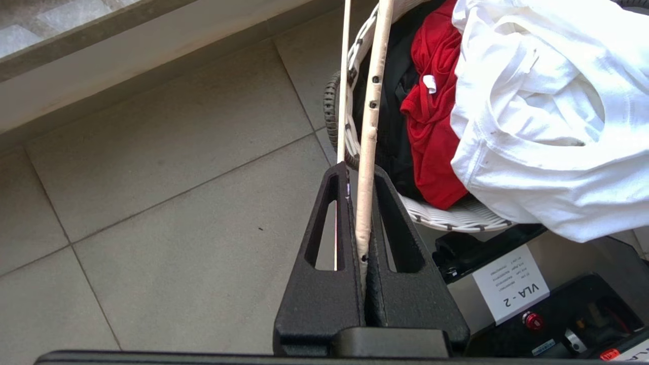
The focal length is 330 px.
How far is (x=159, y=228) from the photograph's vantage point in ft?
2.384

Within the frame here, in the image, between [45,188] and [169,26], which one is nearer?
[169,26]

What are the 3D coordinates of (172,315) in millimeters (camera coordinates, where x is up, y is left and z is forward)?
(-290, 340, 728)

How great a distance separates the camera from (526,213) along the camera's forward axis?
0.404 metres

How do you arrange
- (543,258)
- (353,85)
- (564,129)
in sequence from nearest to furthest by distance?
(564,129) < (353,85) < (543,258)

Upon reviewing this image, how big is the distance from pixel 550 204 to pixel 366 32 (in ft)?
0.983

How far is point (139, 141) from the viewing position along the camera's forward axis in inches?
28.38

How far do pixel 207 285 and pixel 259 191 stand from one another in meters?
0.239

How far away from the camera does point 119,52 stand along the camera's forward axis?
0.559m

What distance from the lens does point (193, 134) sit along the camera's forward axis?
0.728 metres

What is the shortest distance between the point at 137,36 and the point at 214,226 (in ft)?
1.289

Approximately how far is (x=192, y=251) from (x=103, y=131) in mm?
324

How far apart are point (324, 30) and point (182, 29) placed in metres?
0.307

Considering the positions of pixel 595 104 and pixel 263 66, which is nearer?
pixel 595 104

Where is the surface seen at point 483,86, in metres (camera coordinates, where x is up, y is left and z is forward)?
(0.104, -0.167, 0.351)

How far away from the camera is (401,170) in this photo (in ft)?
1.534

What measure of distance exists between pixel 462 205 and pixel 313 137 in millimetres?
364

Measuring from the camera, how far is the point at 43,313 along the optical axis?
2.337 feet

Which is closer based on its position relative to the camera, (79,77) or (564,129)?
(564,129)

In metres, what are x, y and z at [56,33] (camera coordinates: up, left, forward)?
(0.208, 0.371, 0.455)

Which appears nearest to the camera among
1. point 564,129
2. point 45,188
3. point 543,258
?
point 564,129

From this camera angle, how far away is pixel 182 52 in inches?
25.49

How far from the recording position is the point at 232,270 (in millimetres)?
736
